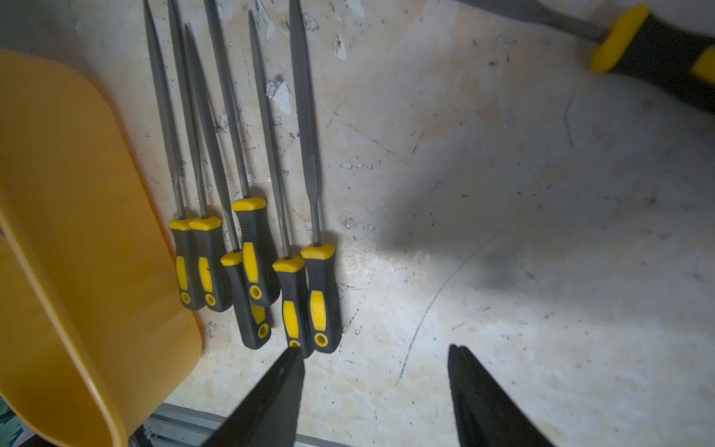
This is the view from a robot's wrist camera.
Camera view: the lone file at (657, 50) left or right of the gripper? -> Right.
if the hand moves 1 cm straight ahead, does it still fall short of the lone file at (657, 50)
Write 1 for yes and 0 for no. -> 1
